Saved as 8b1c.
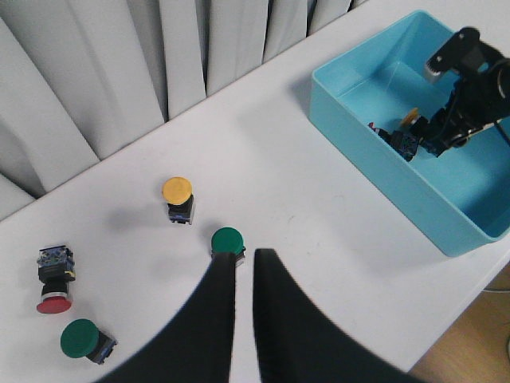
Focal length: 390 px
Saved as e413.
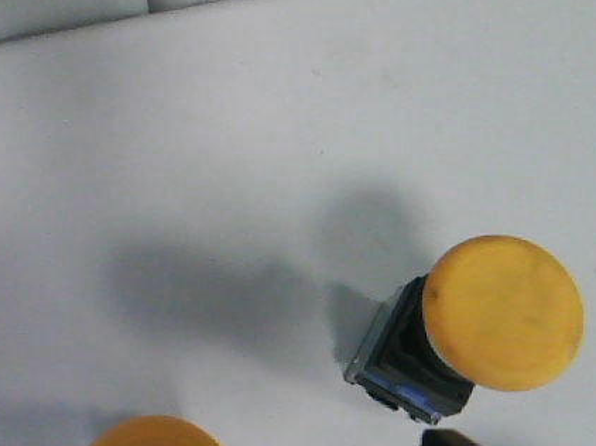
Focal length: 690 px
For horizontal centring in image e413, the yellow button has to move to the left.
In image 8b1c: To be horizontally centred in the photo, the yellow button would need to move right.
